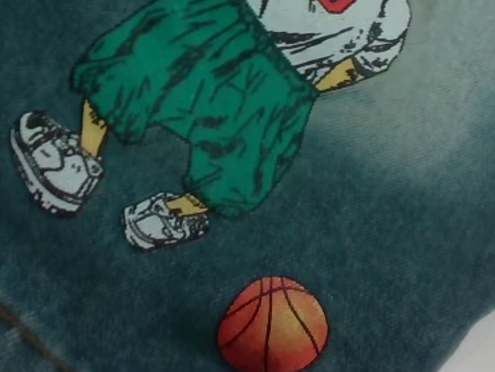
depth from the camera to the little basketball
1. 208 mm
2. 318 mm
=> 1
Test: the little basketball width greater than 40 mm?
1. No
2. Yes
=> 1
